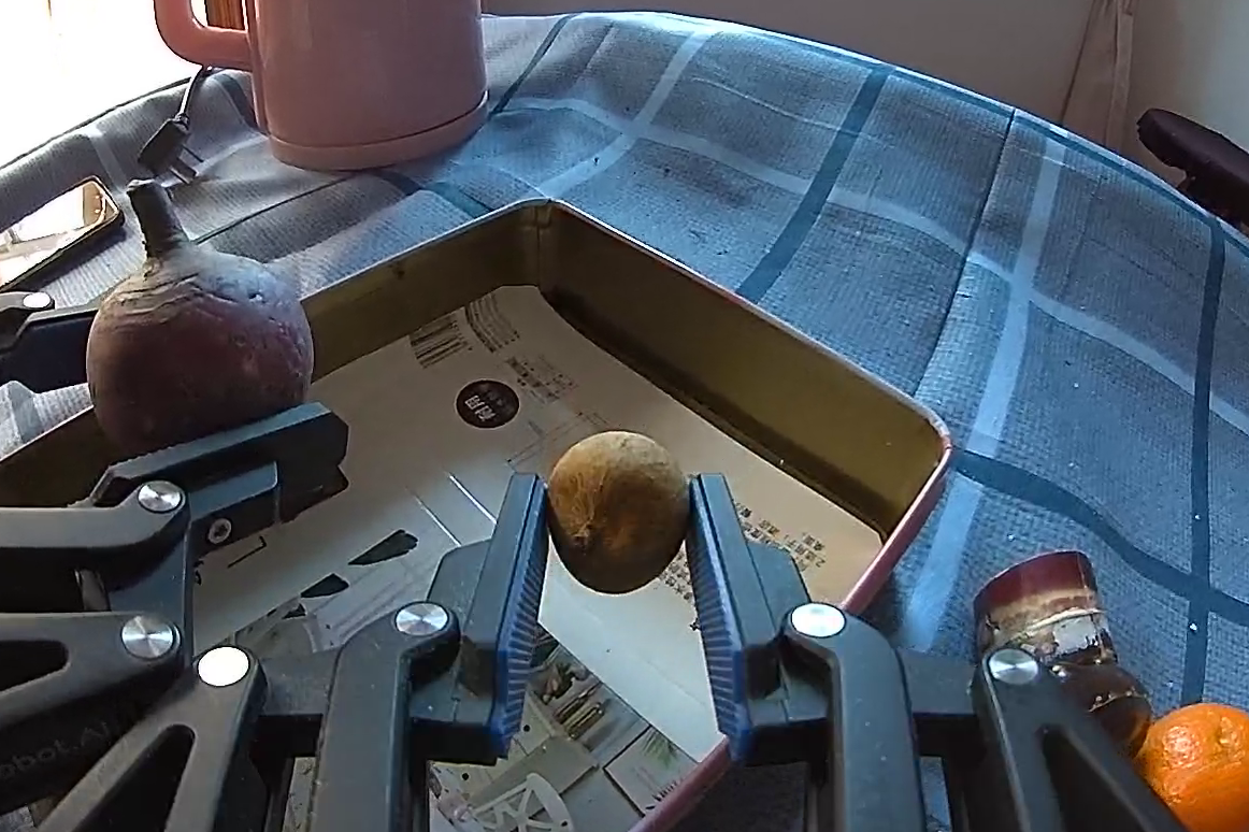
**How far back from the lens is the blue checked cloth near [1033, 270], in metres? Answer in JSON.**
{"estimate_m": 0.249}

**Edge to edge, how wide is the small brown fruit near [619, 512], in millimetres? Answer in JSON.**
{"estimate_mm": 24}

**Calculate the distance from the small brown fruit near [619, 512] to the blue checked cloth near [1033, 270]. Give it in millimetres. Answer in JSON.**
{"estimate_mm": 241}

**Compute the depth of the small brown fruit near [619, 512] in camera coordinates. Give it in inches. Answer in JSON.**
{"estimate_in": 4.1}

